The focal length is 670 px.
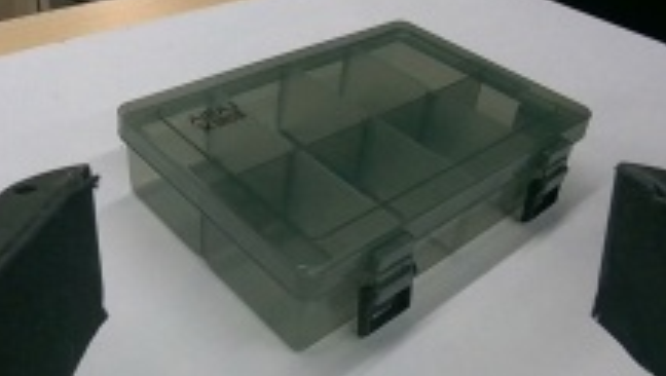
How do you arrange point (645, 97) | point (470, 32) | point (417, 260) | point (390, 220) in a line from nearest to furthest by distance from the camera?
point (390, 220) < point (417, 260) < point (645, 97) < point (470, 32)

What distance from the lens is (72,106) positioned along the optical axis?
1.232 feet

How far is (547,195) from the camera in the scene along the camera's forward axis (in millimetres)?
334

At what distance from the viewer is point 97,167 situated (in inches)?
13.14

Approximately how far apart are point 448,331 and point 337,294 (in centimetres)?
5.6

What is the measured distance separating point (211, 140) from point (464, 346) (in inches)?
5.36

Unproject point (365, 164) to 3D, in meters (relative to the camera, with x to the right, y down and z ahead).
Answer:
(0.016, -0.012, 0.332)

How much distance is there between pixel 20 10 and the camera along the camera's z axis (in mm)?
1752

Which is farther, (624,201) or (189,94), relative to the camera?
(189,94)

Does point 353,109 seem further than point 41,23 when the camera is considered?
No

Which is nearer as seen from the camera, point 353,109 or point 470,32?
point 353,109

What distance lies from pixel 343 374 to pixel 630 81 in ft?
1.161

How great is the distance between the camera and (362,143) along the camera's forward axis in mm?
325

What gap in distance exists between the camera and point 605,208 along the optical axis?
1.189 ft

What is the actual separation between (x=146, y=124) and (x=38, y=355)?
23.5 centimetres

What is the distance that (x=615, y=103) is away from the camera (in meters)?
0.464

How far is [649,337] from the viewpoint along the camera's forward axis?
95mm

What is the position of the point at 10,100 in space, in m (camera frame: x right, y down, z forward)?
(-0.185, -0.050, 0.373)

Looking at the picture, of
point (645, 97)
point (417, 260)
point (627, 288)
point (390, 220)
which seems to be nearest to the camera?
point (627, 288)

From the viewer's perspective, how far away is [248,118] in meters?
0.303

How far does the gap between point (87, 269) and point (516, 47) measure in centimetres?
47.6

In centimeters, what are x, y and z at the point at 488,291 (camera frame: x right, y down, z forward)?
(6.8, 4.5, 29.9)

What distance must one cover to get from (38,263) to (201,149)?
212 millimetres
